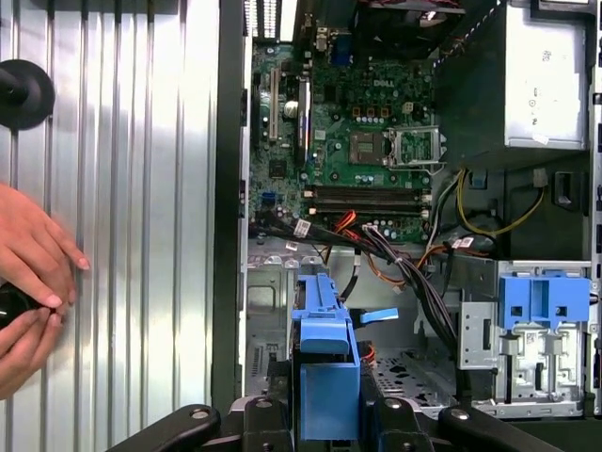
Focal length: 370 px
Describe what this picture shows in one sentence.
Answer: A gripper is positioned over an open desktop computer case, with a person's hands resting on a ridged metal surface to the left.
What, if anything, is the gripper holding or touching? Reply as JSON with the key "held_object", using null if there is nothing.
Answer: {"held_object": "blue plastic part"}
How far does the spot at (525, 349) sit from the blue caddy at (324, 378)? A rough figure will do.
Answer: roughly 11 in
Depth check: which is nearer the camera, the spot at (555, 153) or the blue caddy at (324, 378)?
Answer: It looks like the blue caddy at (324, 378) is nearer.
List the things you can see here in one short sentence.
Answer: There is an open computer case with a green circuit board, cables, metal housings and blue plastic parts, plus a ridged metal surface, a person's hands and a black gripper.
